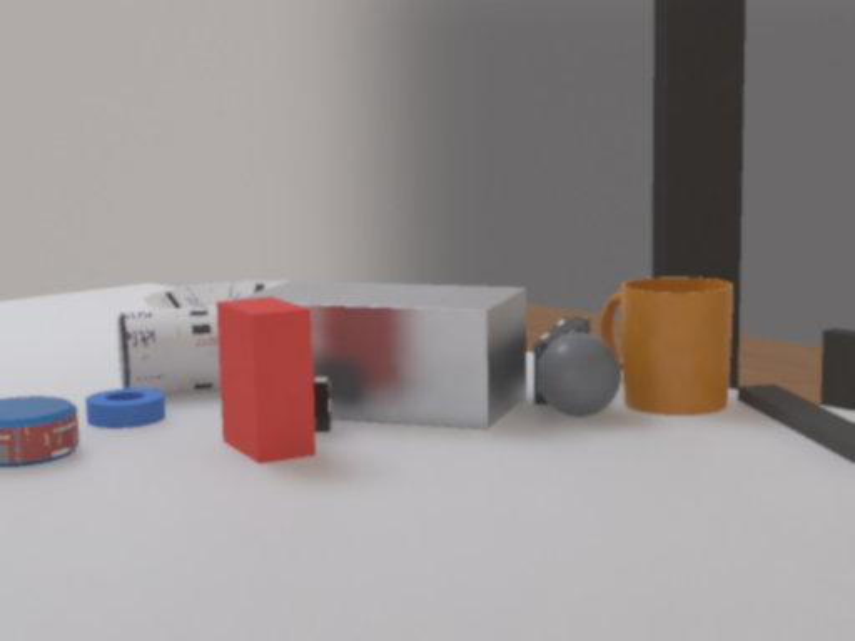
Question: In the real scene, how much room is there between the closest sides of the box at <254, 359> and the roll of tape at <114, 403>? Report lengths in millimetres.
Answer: 90 mm

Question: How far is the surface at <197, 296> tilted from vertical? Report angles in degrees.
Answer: 36 degrees

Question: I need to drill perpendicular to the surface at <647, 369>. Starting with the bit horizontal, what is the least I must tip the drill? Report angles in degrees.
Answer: 2 degrees

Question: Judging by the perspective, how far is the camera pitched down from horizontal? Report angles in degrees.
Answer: 10 degrees

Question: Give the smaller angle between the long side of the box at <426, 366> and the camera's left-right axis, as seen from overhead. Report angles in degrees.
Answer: 19 degrees

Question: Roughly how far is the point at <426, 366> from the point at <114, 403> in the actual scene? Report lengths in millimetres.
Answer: 252 mm

